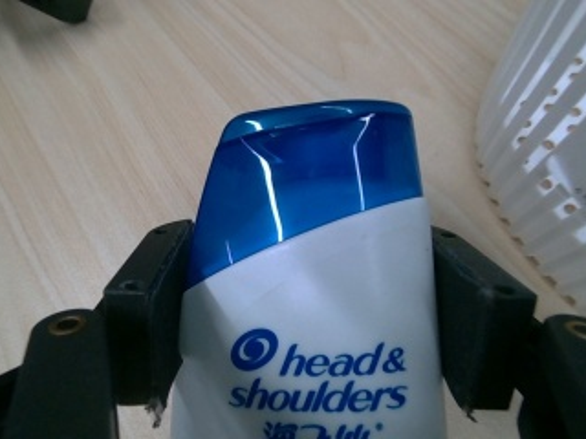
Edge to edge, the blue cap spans 2.6 centimeters.
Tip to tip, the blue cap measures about 4.7 centimeters.
